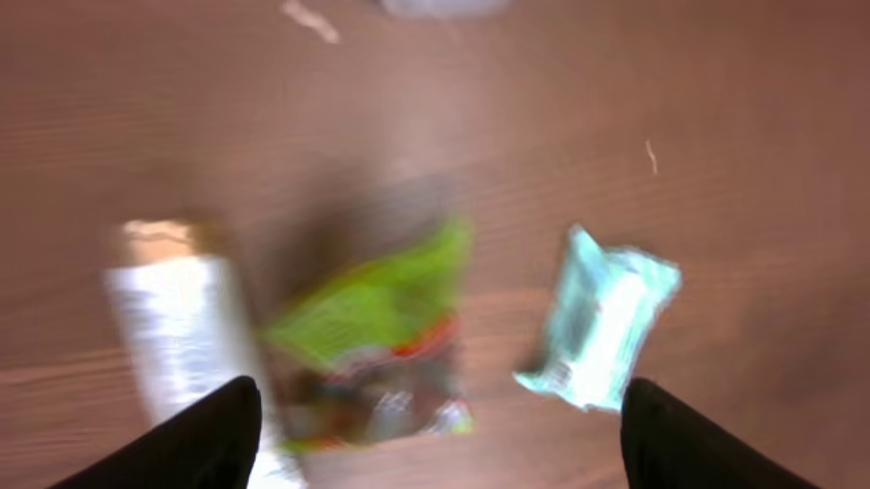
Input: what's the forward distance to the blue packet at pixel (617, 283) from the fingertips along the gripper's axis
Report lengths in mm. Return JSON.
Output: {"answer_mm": 193}
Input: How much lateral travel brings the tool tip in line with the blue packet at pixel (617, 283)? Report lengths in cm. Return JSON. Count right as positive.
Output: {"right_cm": 12.5}
